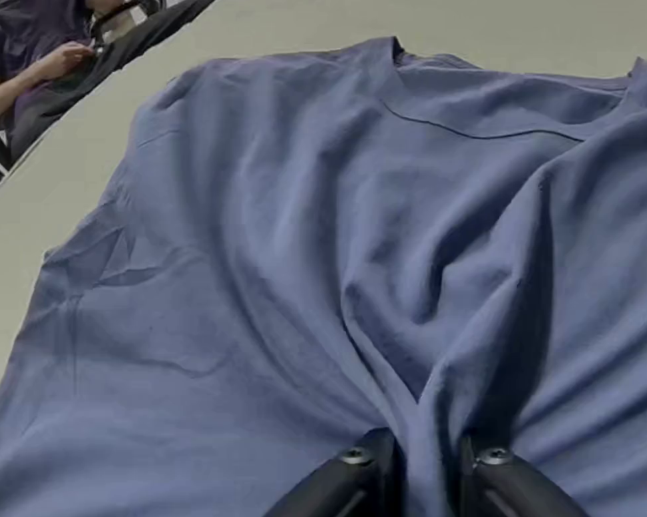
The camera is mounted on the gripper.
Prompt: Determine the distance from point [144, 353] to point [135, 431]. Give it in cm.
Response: 3.4 cm

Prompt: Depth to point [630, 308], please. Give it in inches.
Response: 3.7 in

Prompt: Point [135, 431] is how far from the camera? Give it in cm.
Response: 13.4 cm

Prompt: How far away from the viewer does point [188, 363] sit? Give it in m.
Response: 0.145 m

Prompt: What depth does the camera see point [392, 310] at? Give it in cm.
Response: 12.3 cm

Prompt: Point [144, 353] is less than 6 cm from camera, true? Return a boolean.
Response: false

